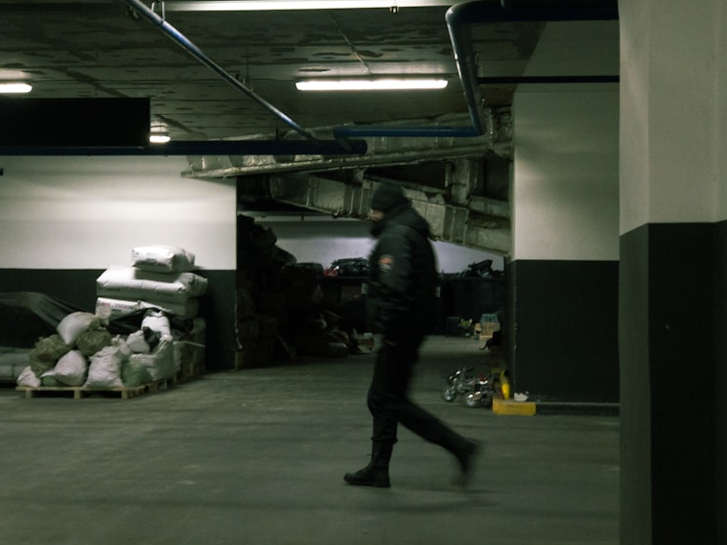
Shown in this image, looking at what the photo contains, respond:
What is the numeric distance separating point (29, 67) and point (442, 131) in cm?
450

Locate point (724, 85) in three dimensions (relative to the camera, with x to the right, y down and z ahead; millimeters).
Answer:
(1069, -552, 2877)

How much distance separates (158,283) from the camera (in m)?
13.2

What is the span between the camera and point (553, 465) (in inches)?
260

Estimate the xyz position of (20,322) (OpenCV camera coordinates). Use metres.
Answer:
(-4.18, 0.61, 11.66)

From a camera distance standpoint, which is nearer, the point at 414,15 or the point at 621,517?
the point at 621,517

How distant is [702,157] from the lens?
2.96m

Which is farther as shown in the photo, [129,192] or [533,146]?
[129,192]

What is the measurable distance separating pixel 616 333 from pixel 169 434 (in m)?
4.34

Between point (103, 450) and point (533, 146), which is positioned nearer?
point (103, 450)

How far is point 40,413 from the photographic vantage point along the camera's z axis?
31.2 ft

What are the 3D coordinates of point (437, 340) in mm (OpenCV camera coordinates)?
(1760, 1604, 22818)

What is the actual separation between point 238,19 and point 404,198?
3165 mm

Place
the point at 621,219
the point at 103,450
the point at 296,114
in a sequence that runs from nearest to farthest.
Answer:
1. the point at 621,219
2. the point at 103,450
3. the point at 296,114

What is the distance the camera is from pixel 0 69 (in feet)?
33.6

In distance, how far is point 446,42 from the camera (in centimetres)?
883

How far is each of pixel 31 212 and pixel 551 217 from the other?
8435 millimetres

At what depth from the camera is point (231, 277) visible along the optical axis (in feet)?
47.7

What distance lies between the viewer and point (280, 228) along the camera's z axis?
92.6 ft

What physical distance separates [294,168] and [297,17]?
5404 millimetres

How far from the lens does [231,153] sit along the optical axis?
1128 centimetres

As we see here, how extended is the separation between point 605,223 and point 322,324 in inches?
358

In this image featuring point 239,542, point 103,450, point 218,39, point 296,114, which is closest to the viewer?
point 239,542
